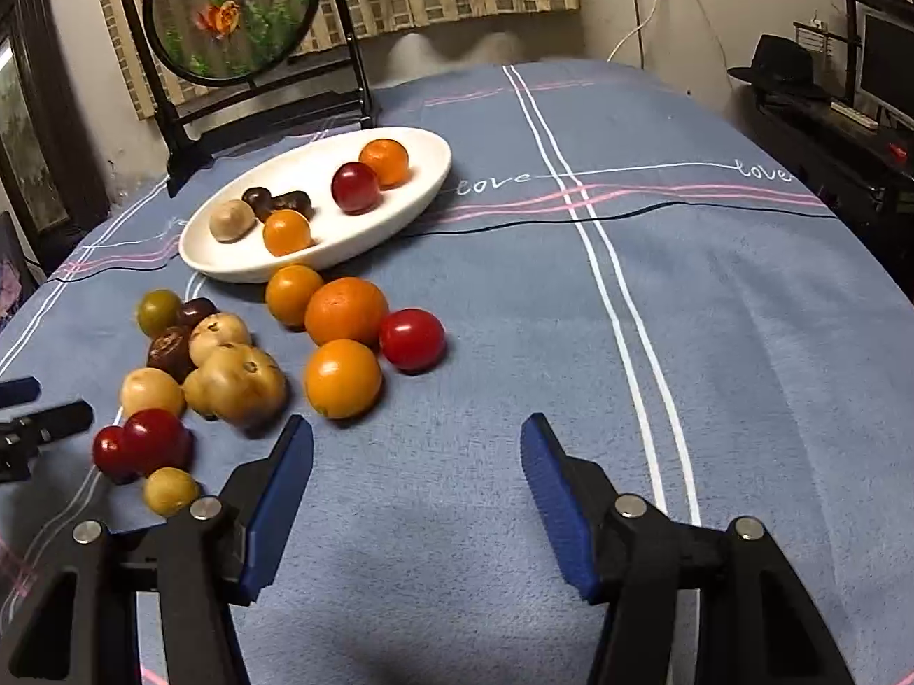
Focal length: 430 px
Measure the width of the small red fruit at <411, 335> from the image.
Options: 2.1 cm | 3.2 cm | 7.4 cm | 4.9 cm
3.2 cm
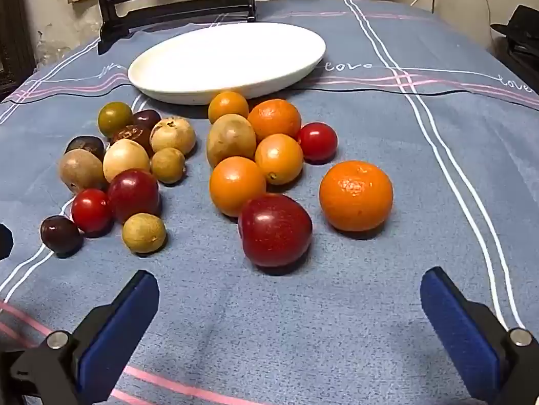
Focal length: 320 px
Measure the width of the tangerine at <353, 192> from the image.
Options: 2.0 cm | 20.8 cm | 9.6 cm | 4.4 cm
4.4 cm
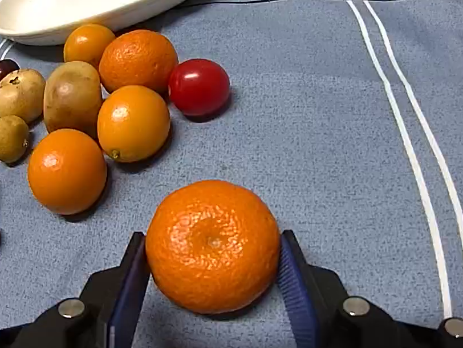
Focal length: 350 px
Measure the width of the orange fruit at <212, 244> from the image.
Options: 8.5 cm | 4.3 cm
4.3 cm
